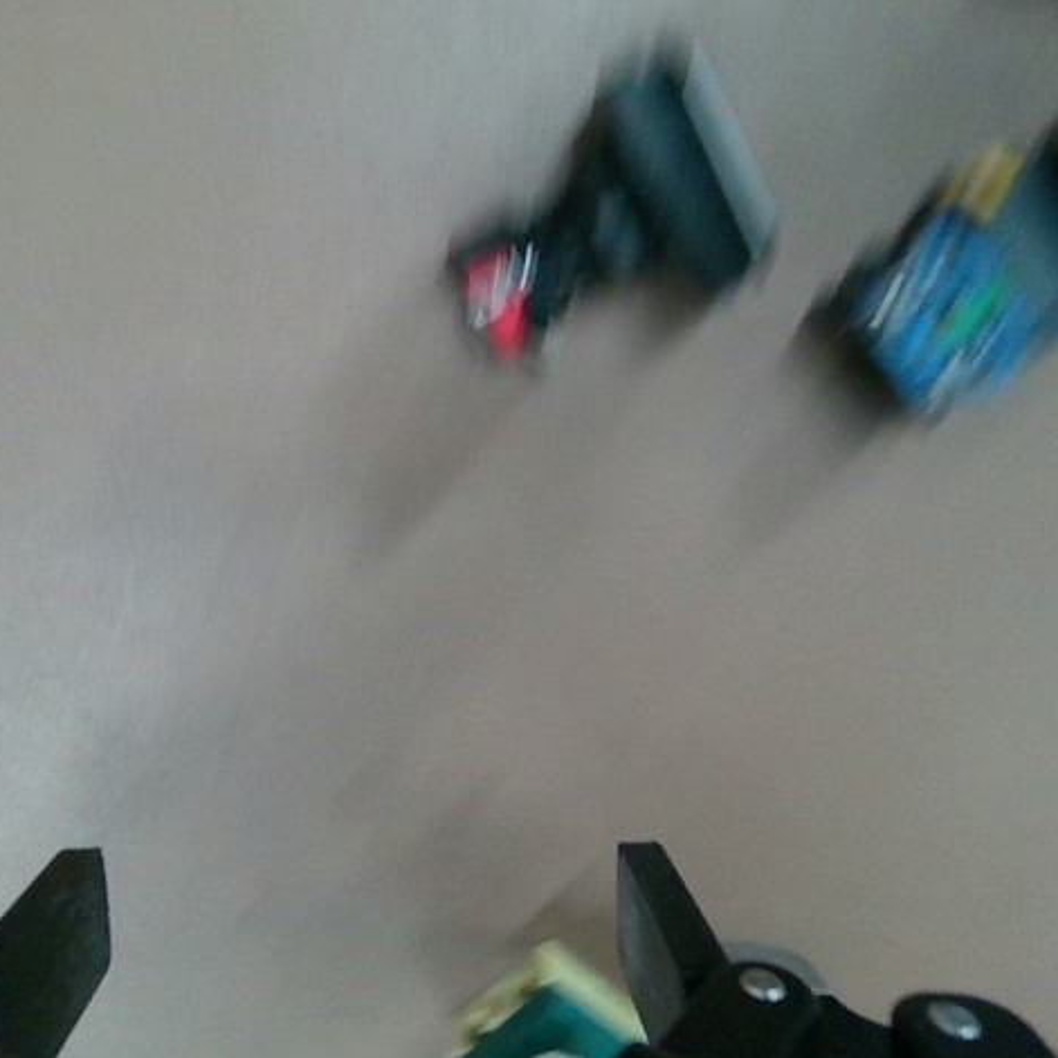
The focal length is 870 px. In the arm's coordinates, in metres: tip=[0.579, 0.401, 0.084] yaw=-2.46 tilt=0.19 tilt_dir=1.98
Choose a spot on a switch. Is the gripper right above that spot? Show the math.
Switch: at (551, 1036)
Going straight down, the gripper lands at: (392, 680)
Gap right in the image ≈ 0.045 m
Gap up in the image ≈ -0.101 m
Image right, in the arm's axes = (cos(yaw), sin(yaw)) = (cos(-2.46), sin(-2.46)) = (-0.777, -0.630)
Image up, in the arm's axes = (-sin(yaw), cos(yaw)) = (0.630, -0.777)
Move = gap right * image right + gap up * image up = 0.045 * (-0.777, -0.630) + (-0.101) * (0.630, -0.777) = (-0.099, 0.050) m
New position = tip + move = (0.579, 0.401) + (-0.099, 0.050) = (0.480, 0.451) m
Length of the move = sqrt((-0.099)^2 + 0.050^2) = 0.111 m
Lined up (within 0.02 m)? 0.111 >= 0.02, so no
